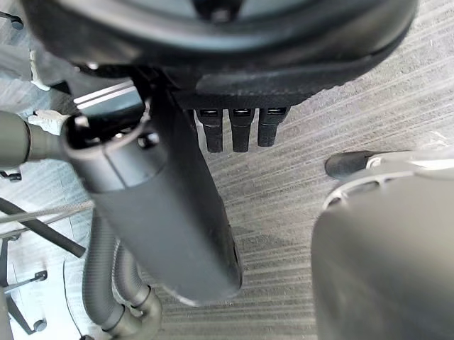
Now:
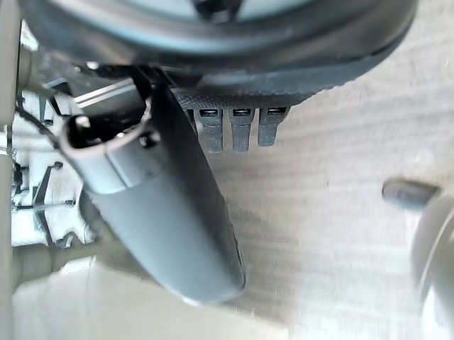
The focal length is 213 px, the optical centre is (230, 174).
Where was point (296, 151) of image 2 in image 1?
[304, 161]
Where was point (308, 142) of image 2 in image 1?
[314, 149]
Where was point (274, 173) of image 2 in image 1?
[285, 189]
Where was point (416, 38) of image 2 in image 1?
hidden
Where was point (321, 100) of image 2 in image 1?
[316, 103]
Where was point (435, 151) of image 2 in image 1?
[443, 132]
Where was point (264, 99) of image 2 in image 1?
on the gripper
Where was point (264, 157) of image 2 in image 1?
[270, 174]
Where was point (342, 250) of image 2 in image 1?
hidden
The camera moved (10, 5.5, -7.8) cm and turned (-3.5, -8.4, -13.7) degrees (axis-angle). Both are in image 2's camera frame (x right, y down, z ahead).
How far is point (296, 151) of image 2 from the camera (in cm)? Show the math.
In image 1: (304, 161)
Lens distortion: small
Corrected for the turn = (304, 161) rotated by (3.5, 8.4, 13.7) degrees = (344, 170)
Shift in x = 344 - 296 = 48 px
Pixels from centre = 344 - 230 = 114 px
Depth = (focal length * move right - pixels from centre * move ahead) / shift = (213 * 10 - 114 * (-7.8)) / 48 = (2130 - (-889.2)) / 48 = 3019.2 / 48 = 62.9 cm
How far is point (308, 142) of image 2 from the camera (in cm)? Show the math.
In image 1: (314, 149)
Lens distortion: small
Corrected for the turn = (314, 149) rotated by (3.5, 8.4, 13.7) degrees = (359, 160)
Shift in x = 359 - 308 = 51 px
Pixels from centre = 359 - 230 = 129 px
Depth = (focal length * move right - pixels from centre * move ahead) / shift = (213 * 10 - 129 * (-7.8)) / 51 = (2130 - (-1006.2)) / 51 = 3136.2 / 51 = 61.5 cm
